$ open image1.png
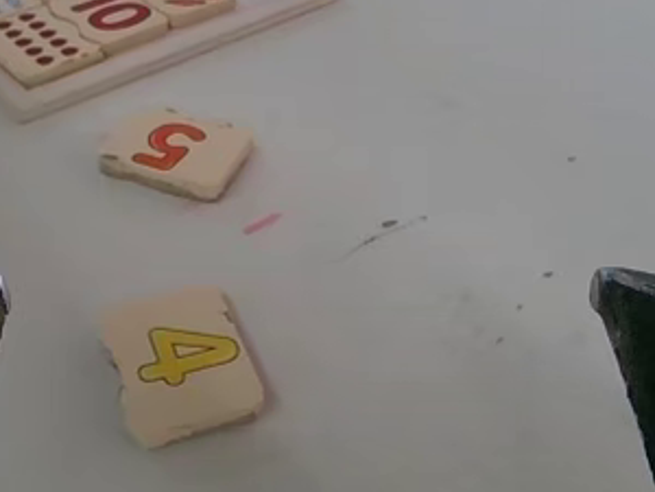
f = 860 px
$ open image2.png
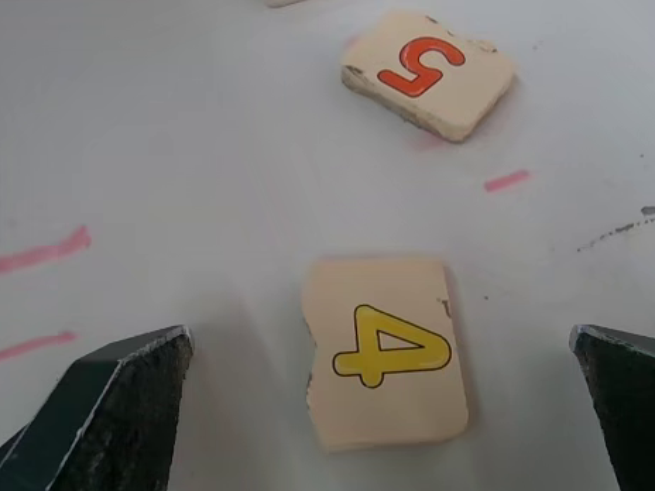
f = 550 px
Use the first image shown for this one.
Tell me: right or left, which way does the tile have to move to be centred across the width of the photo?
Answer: right
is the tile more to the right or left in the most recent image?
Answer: right
